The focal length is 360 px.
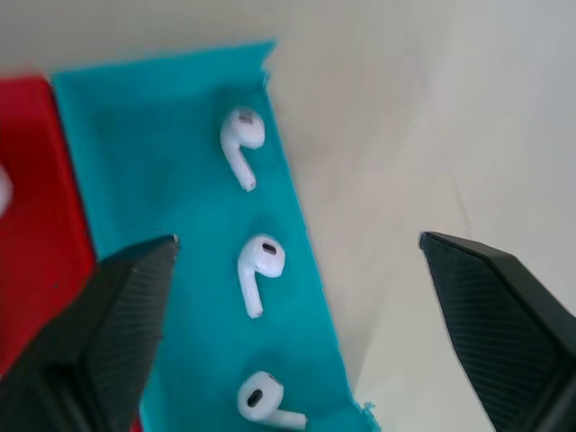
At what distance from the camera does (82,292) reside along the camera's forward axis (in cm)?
6.6

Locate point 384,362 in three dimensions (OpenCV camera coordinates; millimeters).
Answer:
(55, 78, 189)

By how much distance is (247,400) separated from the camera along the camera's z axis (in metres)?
0.157

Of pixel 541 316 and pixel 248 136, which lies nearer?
pixel 541 316

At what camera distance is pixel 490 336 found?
71 millimetres

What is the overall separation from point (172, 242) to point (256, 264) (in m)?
0.065

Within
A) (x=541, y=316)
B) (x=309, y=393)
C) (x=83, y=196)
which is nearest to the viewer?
(x=541, y=316)

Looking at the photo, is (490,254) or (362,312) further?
(362,312)

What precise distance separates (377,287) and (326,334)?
39mm

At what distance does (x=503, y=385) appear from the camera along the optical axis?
0.068 metres

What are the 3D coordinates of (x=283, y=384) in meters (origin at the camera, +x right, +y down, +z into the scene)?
(0.001, 0.082, 0.173)

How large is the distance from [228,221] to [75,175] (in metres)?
0.068

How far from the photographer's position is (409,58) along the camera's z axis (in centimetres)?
21.0

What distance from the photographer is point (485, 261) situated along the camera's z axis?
0.073 meters

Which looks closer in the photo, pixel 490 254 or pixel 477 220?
pixel 490 254

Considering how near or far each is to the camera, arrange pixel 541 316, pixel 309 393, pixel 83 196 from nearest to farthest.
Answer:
pixel 541 316
pixel 83 196
pixel 309 393

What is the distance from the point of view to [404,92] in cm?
20.8

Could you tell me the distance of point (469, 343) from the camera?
0.259 feet

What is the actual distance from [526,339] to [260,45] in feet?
0.505

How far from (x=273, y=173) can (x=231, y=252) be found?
0.045 meters

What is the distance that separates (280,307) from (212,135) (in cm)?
9.2

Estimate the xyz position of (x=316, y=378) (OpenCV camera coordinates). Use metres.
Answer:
(0.017, 0.081, 0.177)

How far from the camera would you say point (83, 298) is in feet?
0.211
